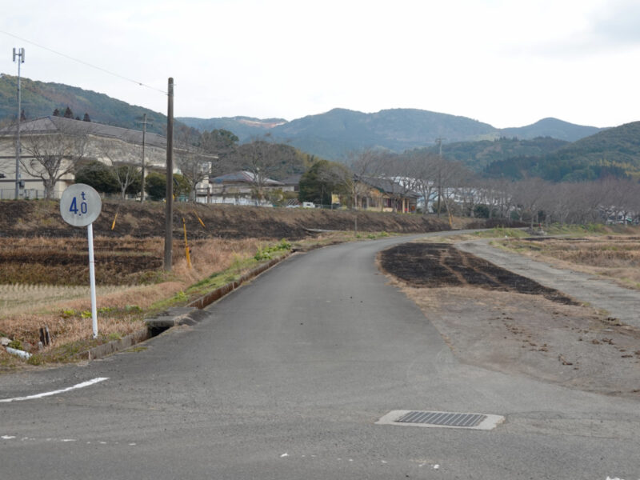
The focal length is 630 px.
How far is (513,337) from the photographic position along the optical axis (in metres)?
10.9

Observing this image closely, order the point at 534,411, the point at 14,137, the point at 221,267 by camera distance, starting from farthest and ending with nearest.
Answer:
the point at 14,137, the point at 221,267, the point at 534,411

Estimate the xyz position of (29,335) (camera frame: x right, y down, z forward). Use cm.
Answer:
(-520, 171, 1129)

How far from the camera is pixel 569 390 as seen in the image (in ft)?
24.4

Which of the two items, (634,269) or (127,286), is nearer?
(127,286)

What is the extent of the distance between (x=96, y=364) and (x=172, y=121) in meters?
16.4

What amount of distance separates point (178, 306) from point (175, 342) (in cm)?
368

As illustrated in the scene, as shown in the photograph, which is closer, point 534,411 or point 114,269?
point 534,411

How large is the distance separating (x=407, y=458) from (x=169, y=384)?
3840 mm

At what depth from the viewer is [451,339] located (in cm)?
1086

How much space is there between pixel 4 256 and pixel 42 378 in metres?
20.9

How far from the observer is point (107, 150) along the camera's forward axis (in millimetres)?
56048

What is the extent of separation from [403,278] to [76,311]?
1158 cm

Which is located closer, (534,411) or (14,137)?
(534,411)

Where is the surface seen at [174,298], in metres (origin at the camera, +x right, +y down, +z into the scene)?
(-3.69, 1.49, 15.97)

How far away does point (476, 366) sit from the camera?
29.0 ft

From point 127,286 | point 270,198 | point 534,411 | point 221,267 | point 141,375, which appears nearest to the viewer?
point 534,411

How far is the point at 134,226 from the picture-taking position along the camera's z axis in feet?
151

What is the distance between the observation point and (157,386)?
7.60m

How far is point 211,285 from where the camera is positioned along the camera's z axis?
62.6 feet

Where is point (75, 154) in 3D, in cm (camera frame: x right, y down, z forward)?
(-1930, -673, 4980)

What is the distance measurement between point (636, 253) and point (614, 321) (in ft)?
120

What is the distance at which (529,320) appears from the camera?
497 inches
